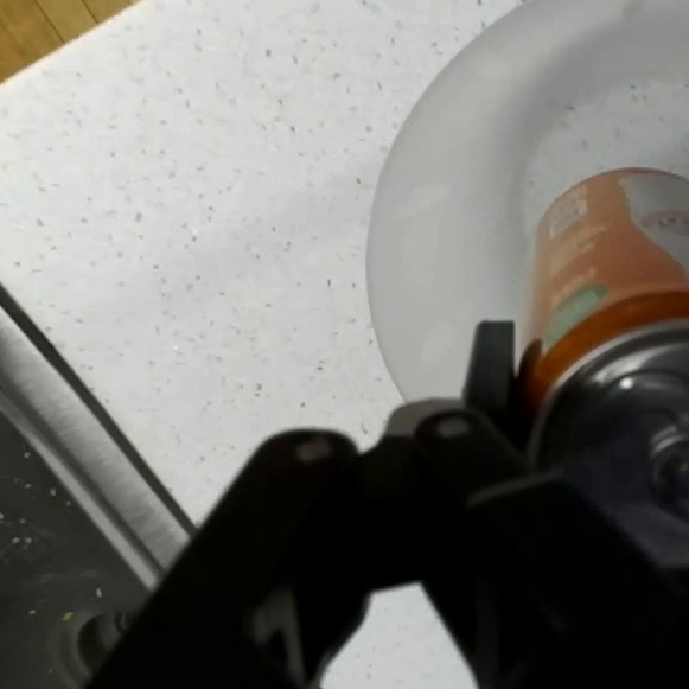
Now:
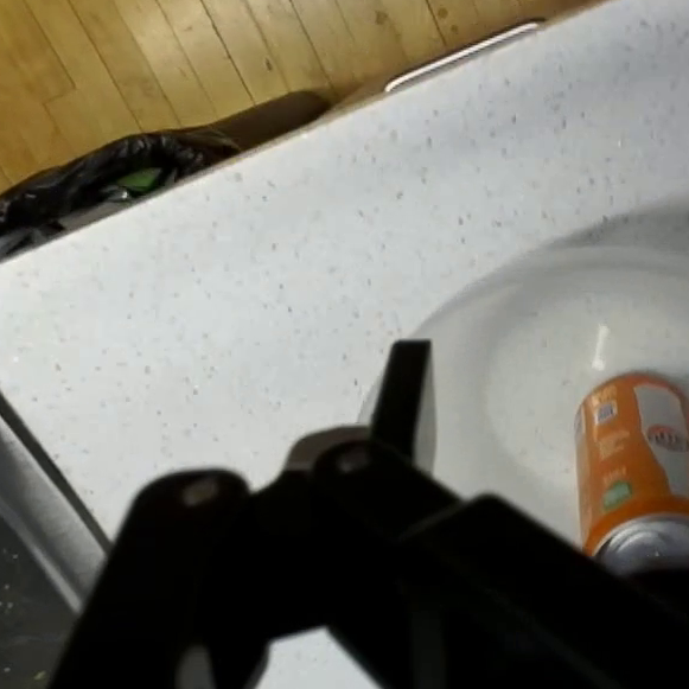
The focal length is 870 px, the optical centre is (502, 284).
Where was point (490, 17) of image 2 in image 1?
out of view
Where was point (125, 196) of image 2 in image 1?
hidden
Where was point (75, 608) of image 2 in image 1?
[86, 508]
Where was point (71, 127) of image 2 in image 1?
hidden
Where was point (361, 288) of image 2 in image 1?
[371, 96]
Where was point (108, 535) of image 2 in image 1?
[114, 418]
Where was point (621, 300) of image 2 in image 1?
[670, 83]
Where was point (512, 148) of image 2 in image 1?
out of view
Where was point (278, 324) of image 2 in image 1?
[280, 148]
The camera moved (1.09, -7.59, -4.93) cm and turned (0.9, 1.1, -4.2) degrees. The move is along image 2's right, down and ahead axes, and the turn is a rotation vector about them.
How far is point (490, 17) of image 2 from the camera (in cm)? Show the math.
Match in image 1: out of view, so can't triangulate
Depth by eye: about 120.9 cm
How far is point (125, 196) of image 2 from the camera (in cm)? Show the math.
Match in image 1: hidden, so can't triangulate
Depth by eye: about 82.0 cm
